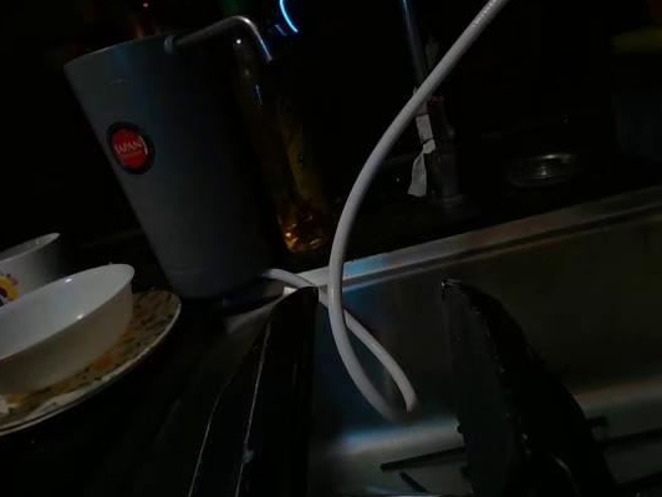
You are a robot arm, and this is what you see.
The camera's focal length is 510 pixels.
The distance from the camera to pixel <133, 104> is 42.2 cm.
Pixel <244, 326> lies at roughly 48.8 cm from the camera.
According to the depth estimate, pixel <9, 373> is 38.3 cm from the camera.
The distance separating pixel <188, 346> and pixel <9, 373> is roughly 13.6 cm.
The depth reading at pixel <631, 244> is 40.5 cm.
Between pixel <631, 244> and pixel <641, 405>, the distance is 15.0 cm.
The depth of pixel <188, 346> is 46.3 cm.
